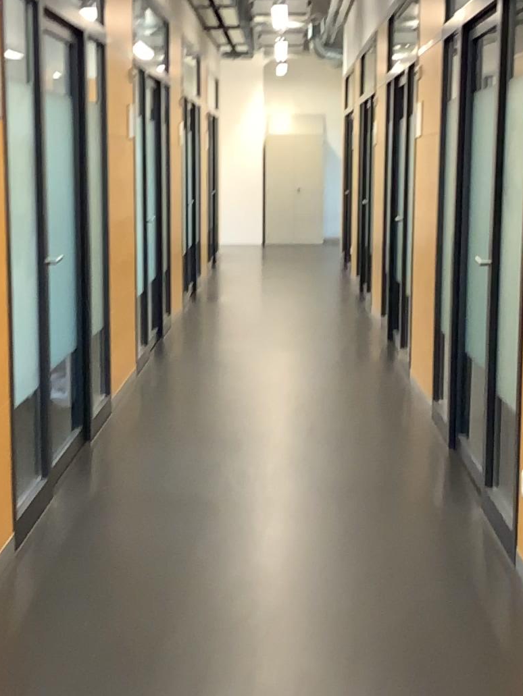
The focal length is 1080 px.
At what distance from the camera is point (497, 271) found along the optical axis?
4111mm

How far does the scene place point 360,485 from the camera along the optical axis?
15.9 ft

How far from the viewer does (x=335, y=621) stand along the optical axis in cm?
343

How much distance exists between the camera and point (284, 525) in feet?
14.1

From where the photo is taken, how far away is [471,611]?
3.53 m

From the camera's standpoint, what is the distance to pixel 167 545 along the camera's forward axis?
409 cm

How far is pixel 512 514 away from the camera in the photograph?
3929 millimetres
